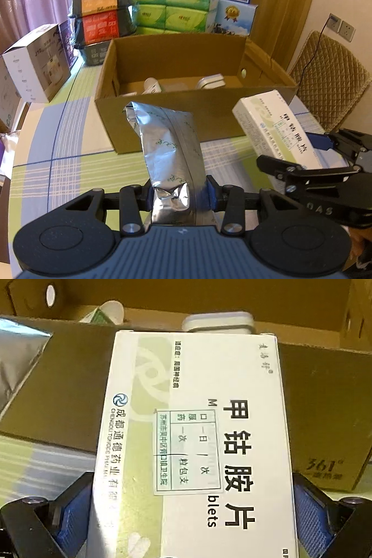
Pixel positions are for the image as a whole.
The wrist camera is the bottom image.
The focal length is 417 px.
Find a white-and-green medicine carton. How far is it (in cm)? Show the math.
Location: (199, 463)
Endpoints: (95, 466), (290, 470)
Apparent span = sqrt((290 - 95)^2 + (470 - 466)^2) = 195 px
Actual span ≈ 6.2 cm
Distance from the camera = focal length * actual span / apparent span = 417 * 6.2 / 195 = 13.3 cm
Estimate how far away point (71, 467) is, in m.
0.314
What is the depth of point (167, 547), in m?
0.113
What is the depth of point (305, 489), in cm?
11.7
